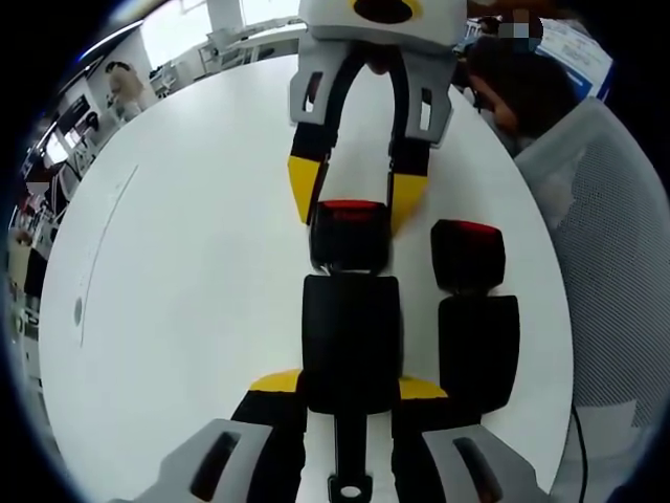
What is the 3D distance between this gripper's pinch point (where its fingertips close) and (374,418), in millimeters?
42

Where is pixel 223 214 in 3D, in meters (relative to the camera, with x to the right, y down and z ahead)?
(-0.106, -0.047, 0.170)

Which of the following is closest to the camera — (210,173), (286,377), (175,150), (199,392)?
(286,377)

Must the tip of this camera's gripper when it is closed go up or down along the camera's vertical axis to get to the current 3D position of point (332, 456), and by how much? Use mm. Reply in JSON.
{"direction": "down", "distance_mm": 67}

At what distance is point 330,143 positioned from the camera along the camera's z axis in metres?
0.127

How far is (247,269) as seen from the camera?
0.153 meters

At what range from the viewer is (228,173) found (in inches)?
7.37

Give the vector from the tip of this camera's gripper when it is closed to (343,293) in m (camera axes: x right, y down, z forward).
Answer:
(-0.004, -0.045, 0.001)

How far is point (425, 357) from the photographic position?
134 mm

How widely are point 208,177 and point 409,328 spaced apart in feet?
0.766

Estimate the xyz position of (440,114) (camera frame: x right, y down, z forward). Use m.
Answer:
(0.059, -0.094, 0.104)

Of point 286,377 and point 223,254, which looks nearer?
point 286,377

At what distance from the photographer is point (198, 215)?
0.557 ft

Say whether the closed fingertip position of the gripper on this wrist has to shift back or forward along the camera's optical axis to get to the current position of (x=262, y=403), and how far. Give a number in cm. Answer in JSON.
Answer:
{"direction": "back", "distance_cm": 4.2}

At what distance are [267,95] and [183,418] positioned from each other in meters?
0.406

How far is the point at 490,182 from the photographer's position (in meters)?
0.192

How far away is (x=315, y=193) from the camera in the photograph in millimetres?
148

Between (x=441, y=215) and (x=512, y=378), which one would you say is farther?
(x=441, y=215)

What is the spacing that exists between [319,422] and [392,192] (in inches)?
6.20

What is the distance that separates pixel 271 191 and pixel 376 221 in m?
0.099

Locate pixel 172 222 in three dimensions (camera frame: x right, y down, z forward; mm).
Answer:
(-171, -45, 168)

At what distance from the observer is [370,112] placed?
22.6 centimetres

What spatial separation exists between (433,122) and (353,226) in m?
0.087

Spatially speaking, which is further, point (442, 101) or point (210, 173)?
point (210, 173)

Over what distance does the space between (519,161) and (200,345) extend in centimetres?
41.2

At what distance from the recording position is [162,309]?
0.139 m

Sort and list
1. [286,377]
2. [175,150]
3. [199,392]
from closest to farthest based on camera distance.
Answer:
[286,377]
[199,392]
[175,150]
